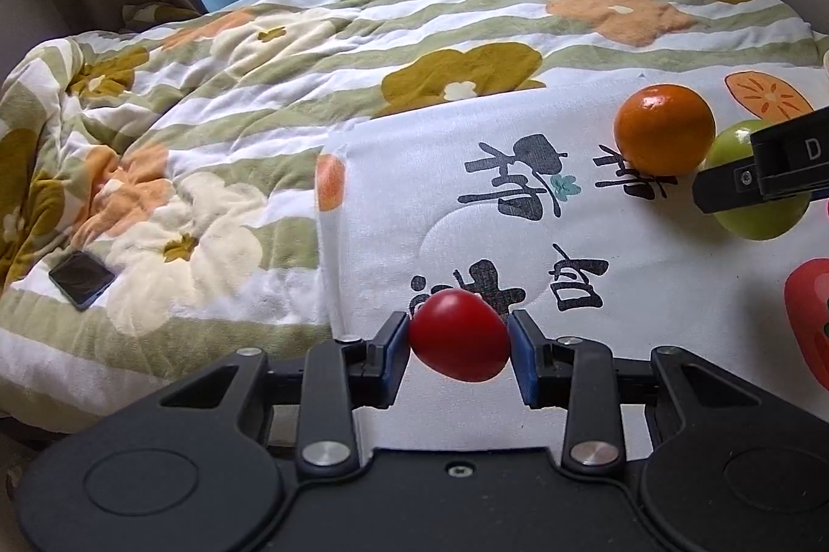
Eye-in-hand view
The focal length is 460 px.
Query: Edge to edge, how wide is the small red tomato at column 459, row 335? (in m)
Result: 0.033 m
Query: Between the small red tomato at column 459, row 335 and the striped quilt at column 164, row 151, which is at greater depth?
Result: the striped quilt
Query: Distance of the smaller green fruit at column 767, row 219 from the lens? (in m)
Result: 0.163 m
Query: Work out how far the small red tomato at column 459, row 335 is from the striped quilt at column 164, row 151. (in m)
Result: 0.768 m
